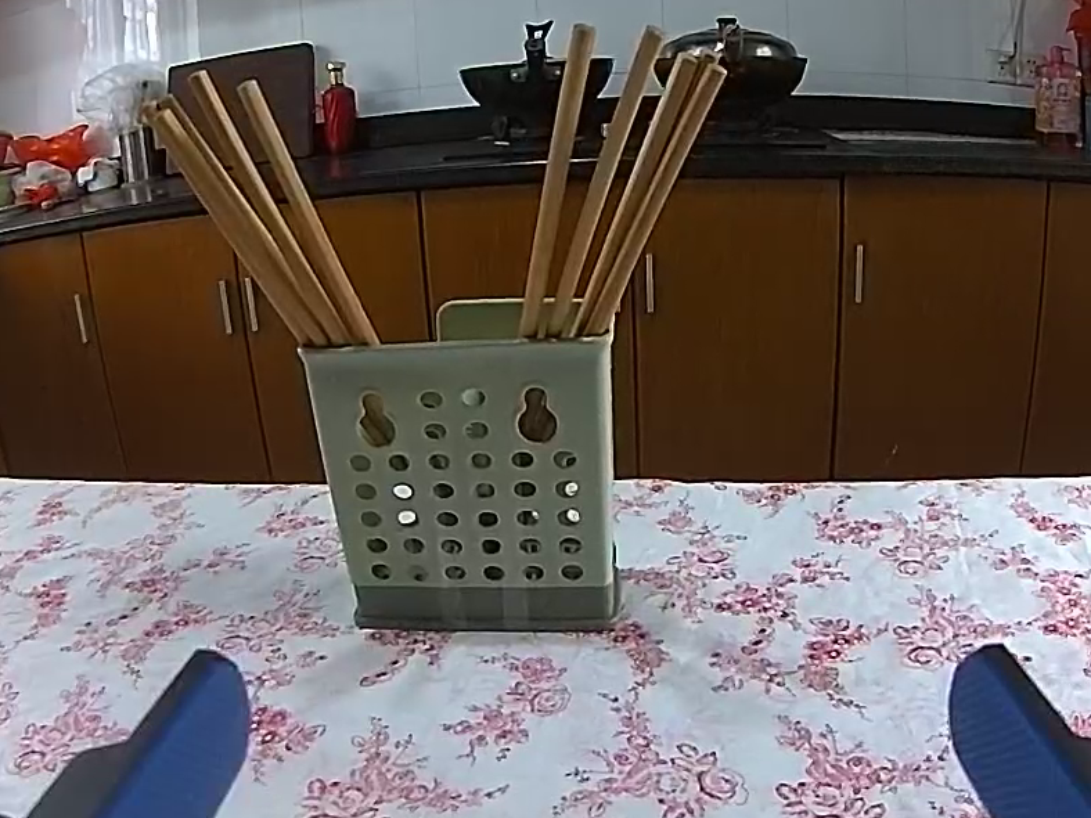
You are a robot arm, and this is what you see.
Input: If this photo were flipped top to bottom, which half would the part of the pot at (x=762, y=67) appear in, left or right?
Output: right
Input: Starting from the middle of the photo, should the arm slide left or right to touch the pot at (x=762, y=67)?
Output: right
